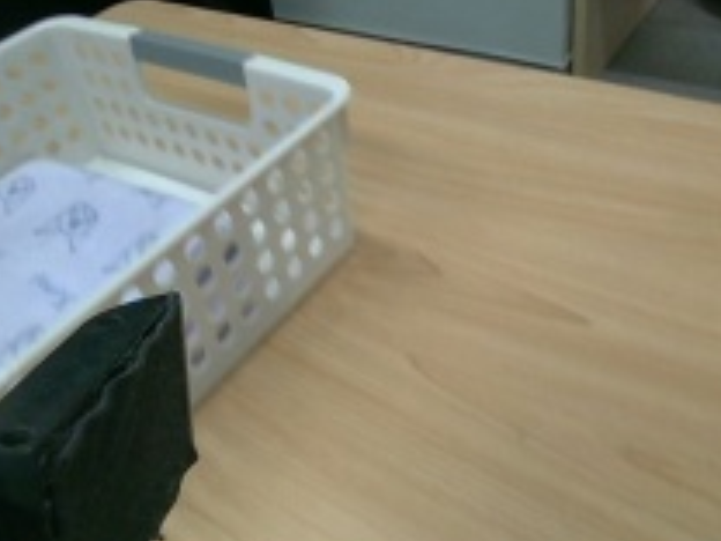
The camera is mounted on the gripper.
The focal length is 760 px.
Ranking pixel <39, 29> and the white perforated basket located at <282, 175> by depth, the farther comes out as pixel <39, 29>.
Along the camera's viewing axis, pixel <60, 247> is 0.347 m out.
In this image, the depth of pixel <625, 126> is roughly 0.407 m.
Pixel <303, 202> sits 0.313 m from the camera.
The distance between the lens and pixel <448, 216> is 0.372 m.
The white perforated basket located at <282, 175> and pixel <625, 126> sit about 0.213 m from each other.
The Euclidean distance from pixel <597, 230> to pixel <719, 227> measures 0.054 m.
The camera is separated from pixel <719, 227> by 0.337 m.
